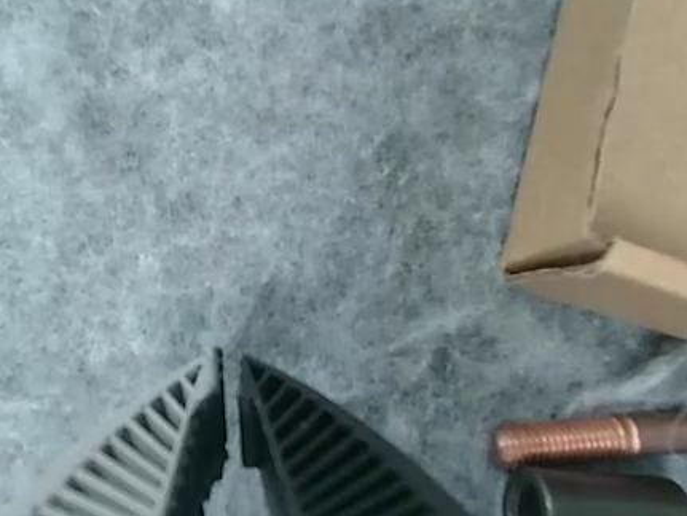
**Question:** ok so the loose copper bolt located at column 641, row 437 and point column 255, row 429, which one is further away from the camera in this shot
**Answer:** The loose copper bolt located at column 641, row 437

**Question:** between point column 667, row 142 and point column 560, row 196 which is further from camera
**Answer:** Point column 667, row 142

**Question:** the depth at point column 600, row 440?
**Answer:** 0.153 meters

**Question:** What's the spatial distance between the loose copper bolt located at column 641, row 437 and point column 471, row 169?
**Answer:** 0.068 meters

**Question:** Please tell me the depth of point column 314, row 78 as seen from the camera.
**Answer:** 0.162 meters

**Question:** I want to know how far point column 471, row 169 is from the camera.
**Answer:** 0.165 meters

**Question:** How far does point column 549, row 35 lie from the point of view of this shot?
**Answer:** 0.175 meters

